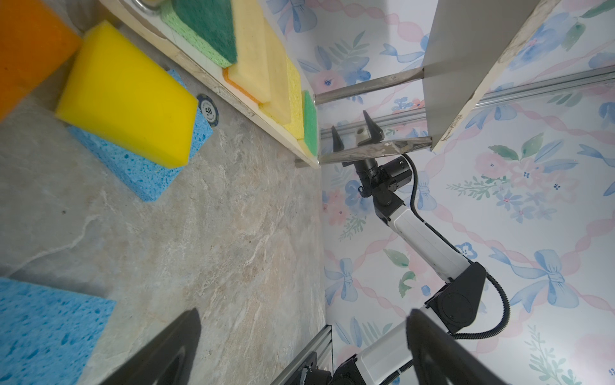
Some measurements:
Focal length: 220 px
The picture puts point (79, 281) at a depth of 16 cm.
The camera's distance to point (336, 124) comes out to 94 cm.
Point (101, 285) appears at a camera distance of 17 cm.
